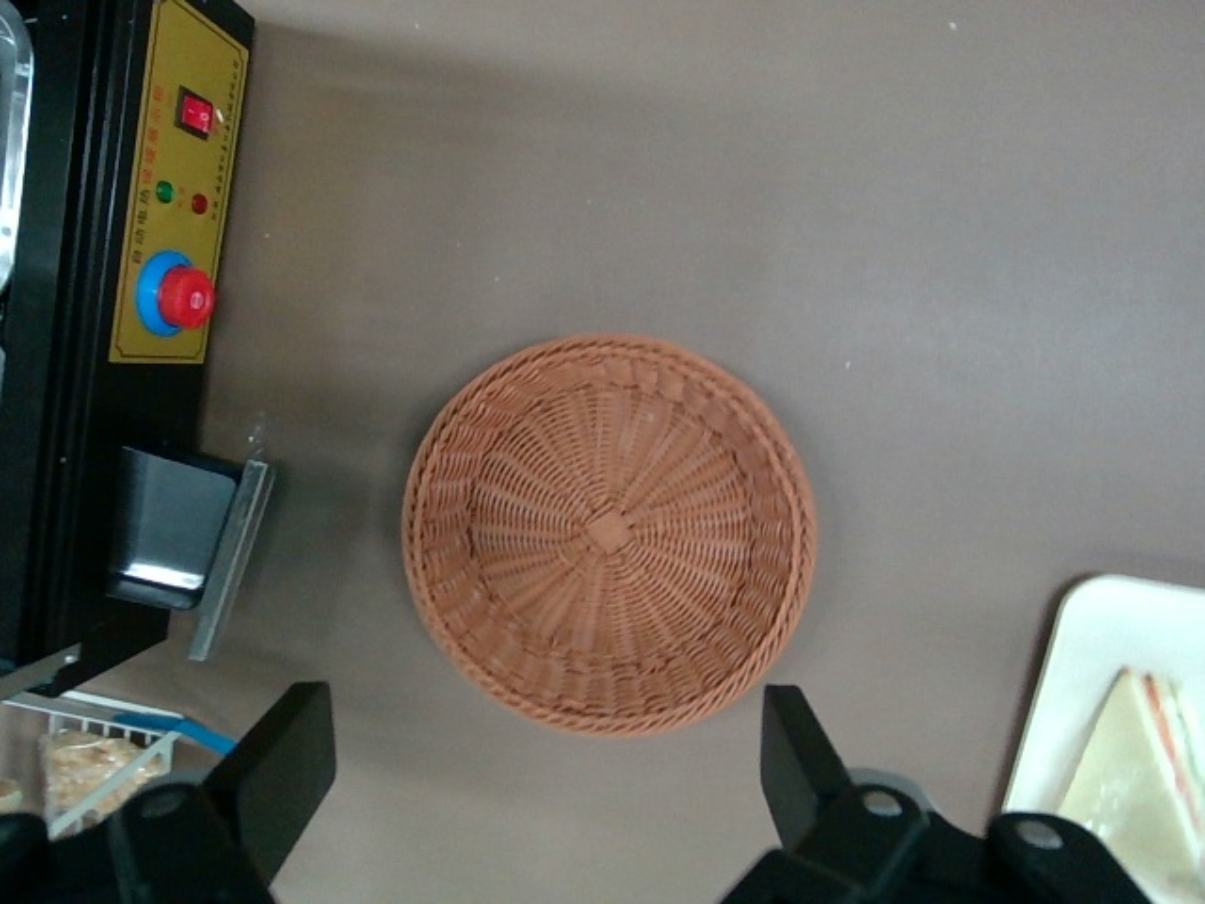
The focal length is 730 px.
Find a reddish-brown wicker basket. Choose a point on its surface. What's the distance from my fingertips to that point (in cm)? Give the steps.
Where the fingertips would meet: pixel (553, 695), depth ~ 16.3 cm
Reddish-brown wicker basket: pixel (609, 518), depth ~ 55.0 cm
Forward = object depth - fingertip depth = 55.0 - 16.3 = 38.7 cm
Right of the fingertips ~ 1.3 cm
Down from the fingertips ~ -1.0 cm
Straight-line distance = sqrt(forward**2 + right**2 + down**2) = sqrt(38.7**2 + 1.3**2 + (-1.0)**2) = 38.7 cm
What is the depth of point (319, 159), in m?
0.545
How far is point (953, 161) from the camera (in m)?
0.504
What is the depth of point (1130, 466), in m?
0.524
